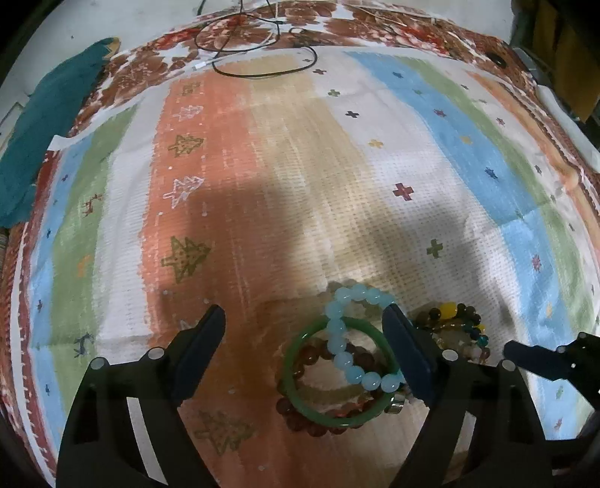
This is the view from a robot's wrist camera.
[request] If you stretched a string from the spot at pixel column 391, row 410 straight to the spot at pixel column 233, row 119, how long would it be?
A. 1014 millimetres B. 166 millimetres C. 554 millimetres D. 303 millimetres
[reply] D
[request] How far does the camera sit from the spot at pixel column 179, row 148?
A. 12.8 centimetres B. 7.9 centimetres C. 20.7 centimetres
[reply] C
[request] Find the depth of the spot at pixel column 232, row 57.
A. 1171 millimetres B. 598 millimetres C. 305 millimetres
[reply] C
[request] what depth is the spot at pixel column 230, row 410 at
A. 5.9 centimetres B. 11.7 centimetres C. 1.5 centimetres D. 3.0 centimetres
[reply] B
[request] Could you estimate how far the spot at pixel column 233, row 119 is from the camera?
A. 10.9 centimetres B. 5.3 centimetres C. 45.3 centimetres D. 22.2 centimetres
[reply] D
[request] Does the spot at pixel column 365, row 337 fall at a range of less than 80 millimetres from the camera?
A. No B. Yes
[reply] A
